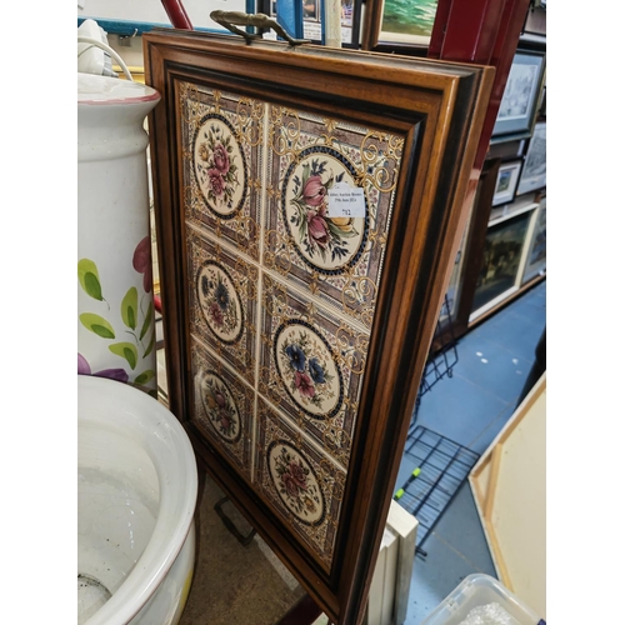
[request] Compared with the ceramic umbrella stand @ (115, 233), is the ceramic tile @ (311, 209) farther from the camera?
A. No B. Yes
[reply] A
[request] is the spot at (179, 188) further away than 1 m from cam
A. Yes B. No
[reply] B
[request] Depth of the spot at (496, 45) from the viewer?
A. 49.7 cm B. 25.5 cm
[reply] A
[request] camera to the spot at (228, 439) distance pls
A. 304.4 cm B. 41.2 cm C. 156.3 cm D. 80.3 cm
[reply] D
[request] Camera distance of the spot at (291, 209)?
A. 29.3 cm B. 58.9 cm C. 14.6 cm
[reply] B
